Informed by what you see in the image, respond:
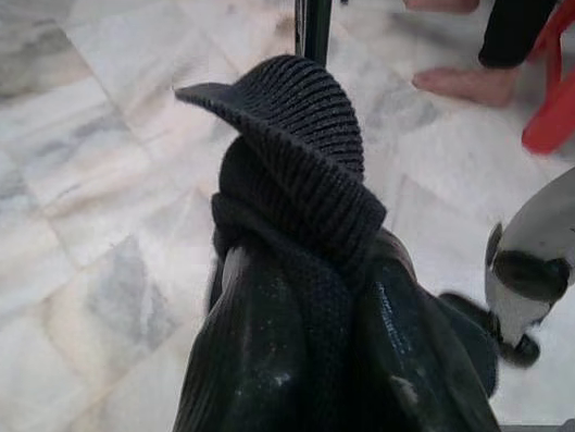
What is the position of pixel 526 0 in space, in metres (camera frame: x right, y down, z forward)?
(0.478, -0.430, 0.874)

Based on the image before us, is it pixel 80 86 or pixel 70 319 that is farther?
pixel 80 86

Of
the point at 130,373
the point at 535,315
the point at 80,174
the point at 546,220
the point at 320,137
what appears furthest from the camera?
the point at 80,174

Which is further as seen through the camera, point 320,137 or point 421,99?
point 421,99

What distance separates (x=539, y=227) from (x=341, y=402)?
17.20 inches

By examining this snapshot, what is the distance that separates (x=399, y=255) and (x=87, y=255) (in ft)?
3.280

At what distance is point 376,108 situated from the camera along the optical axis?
3.689ft

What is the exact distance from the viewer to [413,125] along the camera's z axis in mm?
1091

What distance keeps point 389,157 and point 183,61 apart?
0.618 m

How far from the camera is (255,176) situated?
0.074 metres

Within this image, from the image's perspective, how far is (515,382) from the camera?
0.803 metres

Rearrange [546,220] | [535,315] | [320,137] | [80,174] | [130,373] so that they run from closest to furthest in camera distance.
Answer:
[320,137] < [546,220] < [535,315] < [130,373] < [80,174]

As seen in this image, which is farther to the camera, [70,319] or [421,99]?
[421,99]

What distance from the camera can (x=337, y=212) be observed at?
0.210 feet

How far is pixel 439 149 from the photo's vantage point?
105.2 cm

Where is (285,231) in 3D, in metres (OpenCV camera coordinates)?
(0.000, 0.002, 0.069)

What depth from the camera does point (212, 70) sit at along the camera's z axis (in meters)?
1.179

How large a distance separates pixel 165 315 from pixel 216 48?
0.742 meters

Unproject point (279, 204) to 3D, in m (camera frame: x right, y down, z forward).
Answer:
(-0.001, -0.002, 0.069)

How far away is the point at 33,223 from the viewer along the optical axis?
100.2 cm

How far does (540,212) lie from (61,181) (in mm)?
1008

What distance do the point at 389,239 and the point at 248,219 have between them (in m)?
0.024

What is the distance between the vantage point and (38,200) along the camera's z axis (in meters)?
1.028
